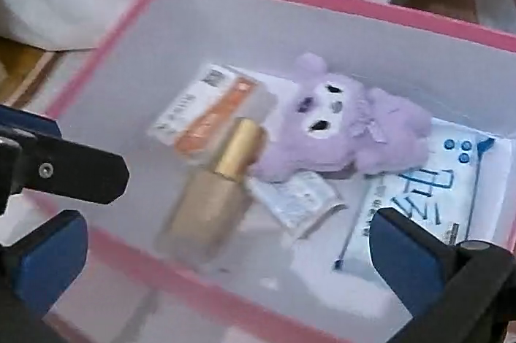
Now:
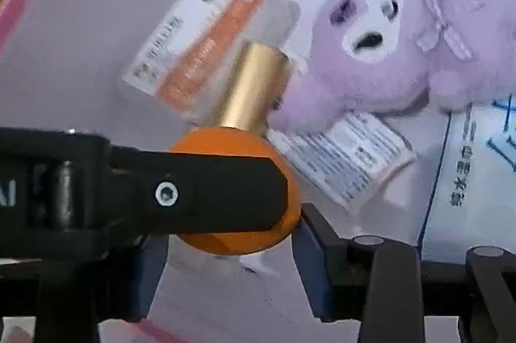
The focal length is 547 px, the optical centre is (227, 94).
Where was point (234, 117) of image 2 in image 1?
[224, 167]
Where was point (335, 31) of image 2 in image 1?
[299, 117]
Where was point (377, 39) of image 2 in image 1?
[325, 125]
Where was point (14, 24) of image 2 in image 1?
[87, 82]
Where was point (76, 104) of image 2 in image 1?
[113, 144]
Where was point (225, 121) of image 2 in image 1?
[217, 169]
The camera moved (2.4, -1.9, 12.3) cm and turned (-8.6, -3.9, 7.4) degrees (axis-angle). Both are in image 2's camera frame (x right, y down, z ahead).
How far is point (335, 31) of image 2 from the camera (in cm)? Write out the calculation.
Match in image 1: (299, 117)
Lens distortion: small
With the camera's turn undone = (299, 117) rotated by (8.6, 3.9, -7.4) degrees = (335, 23)
Shift in y = 23 - 31 = -8 px, too small to triangulate
Estimated depth ≈ 23.3 cm
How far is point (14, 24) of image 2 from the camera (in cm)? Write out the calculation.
Match in image 1: (87, 82)
Lens distortion: too large to triangulate
Estimated depth ≈ 23.3 cm
